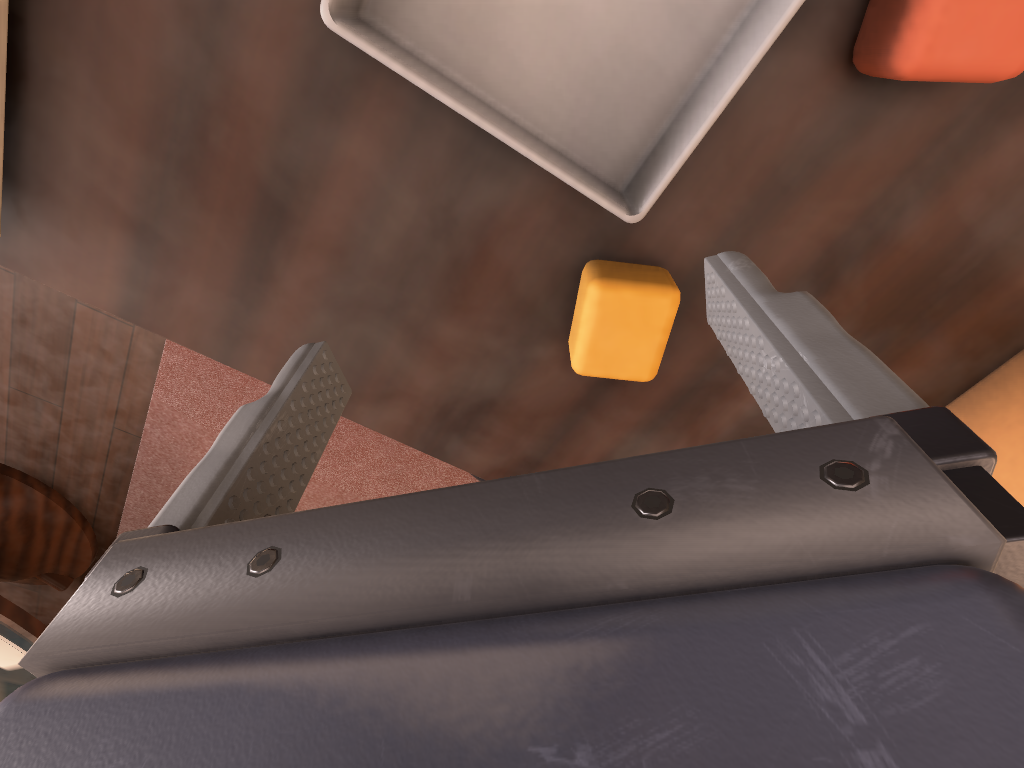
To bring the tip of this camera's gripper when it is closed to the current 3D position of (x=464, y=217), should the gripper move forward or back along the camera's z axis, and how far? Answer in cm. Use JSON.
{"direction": "forward", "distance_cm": 7.1}

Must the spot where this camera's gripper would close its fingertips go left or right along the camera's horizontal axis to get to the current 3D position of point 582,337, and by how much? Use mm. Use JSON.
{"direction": "right", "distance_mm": 30}

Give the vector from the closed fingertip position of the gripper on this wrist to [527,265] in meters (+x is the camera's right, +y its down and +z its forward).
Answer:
(0.007, -0.038, 0.083)

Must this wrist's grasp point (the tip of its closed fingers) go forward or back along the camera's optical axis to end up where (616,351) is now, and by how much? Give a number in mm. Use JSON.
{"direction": "forward", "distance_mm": 72}

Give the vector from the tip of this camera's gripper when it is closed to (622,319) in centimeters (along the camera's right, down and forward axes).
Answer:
(4.6, -1.1, 6.3)

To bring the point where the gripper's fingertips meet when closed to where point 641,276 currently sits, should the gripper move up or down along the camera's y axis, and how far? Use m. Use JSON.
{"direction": "up", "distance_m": 0.029}

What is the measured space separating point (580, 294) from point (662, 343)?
4.1 cm

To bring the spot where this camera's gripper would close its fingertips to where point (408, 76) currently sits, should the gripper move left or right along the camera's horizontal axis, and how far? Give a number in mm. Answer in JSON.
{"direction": "left", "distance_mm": 32}

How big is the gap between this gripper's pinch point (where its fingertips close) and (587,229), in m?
0.095

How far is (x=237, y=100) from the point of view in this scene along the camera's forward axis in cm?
20.3

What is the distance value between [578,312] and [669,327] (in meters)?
0.039

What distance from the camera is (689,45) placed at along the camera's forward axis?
0.183m

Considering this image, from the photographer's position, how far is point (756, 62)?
0.518ft

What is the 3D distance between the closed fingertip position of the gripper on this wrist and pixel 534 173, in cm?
9.3

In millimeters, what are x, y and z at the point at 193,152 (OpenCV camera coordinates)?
(-130, -95, 214)

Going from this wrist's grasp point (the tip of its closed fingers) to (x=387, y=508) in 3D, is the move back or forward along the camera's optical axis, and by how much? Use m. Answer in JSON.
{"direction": "back", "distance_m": 0.084}

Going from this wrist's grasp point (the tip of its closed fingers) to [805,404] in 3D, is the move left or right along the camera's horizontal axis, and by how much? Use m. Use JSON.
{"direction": "right", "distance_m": 0.051}

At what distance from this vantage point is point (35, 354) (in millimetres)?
1327

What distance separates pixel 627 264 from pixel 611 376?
5.0 cm

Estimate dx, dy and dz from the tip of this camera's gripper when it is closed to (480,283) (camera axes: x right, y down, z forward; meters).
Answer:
(-0.015, -0.031, 0.088)
